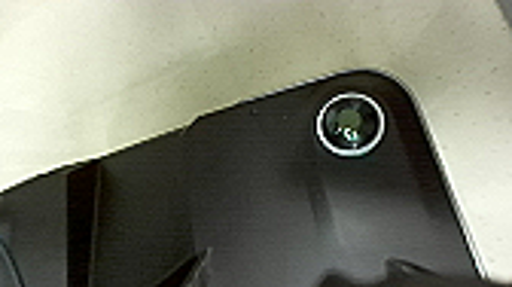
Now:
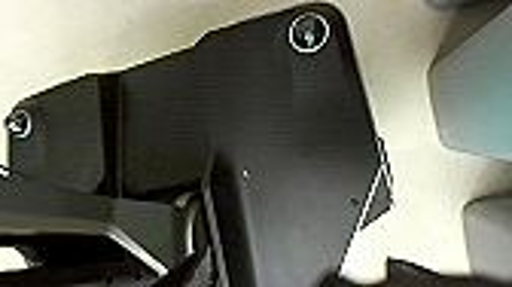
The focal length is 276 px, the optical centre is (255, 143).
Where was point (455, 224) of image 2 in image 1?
out of view
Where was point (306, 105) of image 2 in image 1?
[353, 242]
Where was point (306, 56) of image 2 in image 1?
[347, 160]
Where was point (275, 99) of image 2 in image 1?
[300, 227]
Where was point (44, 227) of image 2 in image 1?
out of view
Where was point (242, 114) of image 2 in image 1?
[247, 249]
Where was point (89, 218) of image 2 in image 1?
out of view
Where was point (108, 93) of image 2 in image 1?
[81, 190]
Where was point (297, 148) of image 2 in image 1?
out of view
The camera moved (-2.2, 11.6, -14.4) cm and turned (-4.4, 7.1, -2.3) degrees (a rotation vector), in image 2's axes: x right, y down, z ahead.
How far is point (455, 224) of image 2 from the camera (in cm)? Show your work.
Same point in image 1: out of view, so can't triangulate
Depth by eye ≈ 58.1 cm
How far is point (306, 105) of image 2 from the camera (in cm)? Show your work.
Same point in image 1: (353, 242)
Lens distortion: small
With the camera's turn undone = (353, 242) rotated by (4.4, -7.1, 2.3) degrees = (311, 219)
Disparity in y = 219 - 105 = 114 px
Pixels from centre = 219 - 143 = 76 px
Depth = (focal length × move down - pixels from centre × move ahead) / disparity = (276 × 11.6 - 76 × (-14.4)) / 114 = (3201.6 - (-1094.4)) / 114 = 4296 / 114 = 37.7 cm
